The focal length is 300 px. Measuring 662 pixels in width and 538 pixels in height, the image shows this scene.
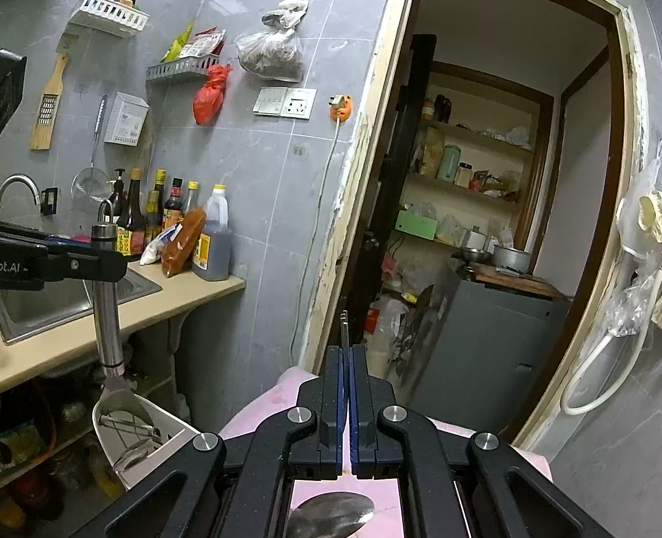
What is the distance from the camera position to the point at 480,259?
1234 millimetres

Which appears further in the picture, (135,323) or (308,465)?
(135,323)

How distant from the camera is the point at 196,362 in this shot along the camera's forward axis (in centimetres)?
95.5

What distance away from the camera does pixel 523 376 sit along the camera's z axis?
3.089ft

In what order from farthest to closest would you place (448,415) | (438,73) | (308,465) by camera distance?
(438,73) > (448,415) > (308,465)

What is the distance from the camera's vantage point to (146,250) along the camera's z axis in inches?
29.02

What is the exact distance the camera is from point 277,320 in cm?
81.4

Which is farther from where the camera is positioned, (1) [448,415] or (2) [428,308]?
(2) [428,308]

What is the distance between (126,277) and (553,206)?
1935mm

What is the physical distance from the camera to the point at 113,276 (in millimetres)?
140

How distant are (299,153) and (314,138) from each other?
0.05 meters

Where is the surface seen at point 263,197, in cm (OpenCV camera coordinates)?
(-17.7, -18.7, 76.4)

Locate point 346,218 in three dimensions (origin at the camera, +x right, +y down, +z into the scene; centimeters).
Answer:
(3.8, -12.1, 71.9)

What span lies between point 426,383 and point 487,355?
259 mm

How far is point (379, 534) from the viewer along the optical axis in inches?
8.65

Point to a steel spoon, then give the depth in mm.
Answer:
(330, 518), 124 mm

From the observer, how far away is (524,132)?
1490 mm

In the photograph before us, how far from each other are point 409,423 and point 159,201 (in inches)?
38.26
